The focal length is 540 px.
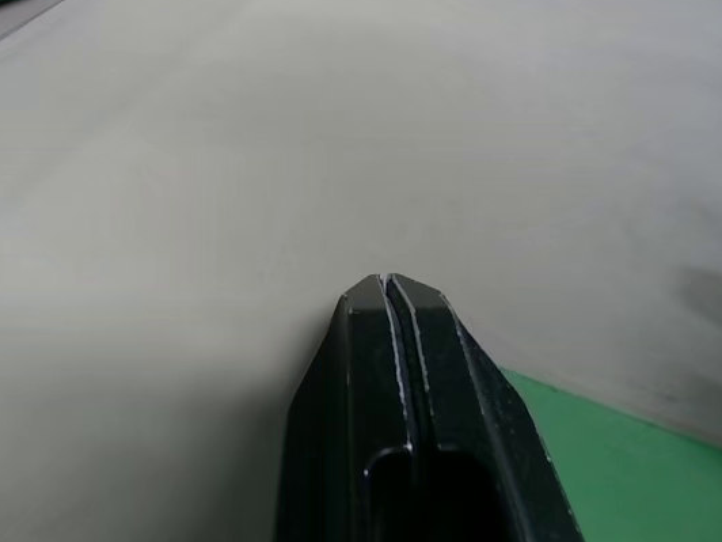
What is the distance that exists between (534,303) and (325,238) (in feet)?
0.14

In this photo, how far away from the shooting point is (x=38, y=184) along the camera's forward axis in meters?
0.11

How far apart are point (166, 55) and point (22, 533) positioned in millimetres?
124

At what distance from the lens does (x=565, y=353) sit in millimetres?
97

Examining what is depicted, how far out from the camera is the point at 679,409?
92 millimetres

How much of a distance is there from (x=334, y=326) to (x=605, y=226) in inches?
2.83

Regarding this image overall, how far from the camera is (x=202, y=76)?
0.14m

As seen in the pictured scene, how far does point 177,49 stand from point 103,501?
0.12 m

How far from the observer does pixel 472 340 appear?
0.261ft

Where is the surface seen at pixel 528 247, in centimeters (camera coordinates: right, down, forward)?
(3.6, -0.5, 11.5)

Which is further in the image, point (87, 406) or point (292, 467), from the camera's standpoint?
point (87, 406)

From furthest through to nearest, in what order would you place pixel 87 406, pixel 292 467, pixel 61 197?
pixel 61 197
pixel 87 406
pixel 292 467

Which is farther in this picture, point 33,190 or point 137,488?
point 33,190

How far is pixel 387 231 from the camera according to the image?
112mm

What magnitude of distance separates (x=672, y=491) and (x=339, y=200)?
79mm

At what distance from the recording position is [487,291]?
0.11 meters

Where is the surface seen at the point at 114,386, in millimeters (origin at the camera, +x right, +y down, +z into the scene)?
(-40, 19, 86)

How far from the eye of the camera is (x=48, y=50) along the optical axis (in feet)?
0.48

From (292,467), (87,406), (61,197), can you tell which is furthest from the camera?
(61,197)

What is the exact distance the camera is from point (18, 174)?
11.5 centimetres

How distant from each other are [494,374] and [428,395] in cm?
1.4

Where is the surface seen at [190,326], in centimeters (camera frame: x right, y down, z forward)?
(-3.0, 1.0, 9.4)
